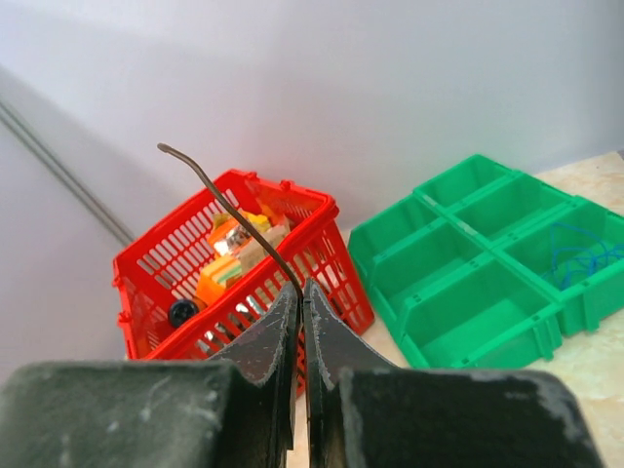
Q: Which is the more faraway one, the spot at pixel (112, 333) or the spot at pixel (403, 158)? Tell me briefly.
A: The spot at pixel (112, 333).
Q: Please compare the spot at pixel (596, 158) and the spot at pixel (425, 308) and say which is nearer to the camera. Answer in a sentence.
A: The spot at pixel (425, 308) is nearer.
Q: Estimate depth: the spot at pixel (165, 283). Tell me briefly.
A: Around 82.5 centimetres.
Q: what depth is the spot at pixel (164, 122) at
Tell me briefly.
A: 84.0 centimetres.
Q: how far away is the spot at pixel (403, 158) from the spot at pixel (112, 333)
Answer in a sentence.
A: The distance is about 85.8 centimetres.
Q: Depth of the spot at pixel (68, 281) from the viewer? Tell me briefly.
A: About 94.2 centimetres.
